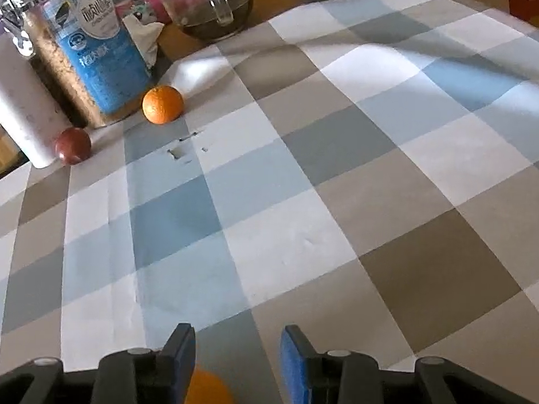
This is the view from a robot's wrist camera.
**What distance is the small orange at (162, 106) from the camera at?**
36.8 centimeters

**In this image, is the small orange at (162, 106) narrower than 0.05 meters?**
yes

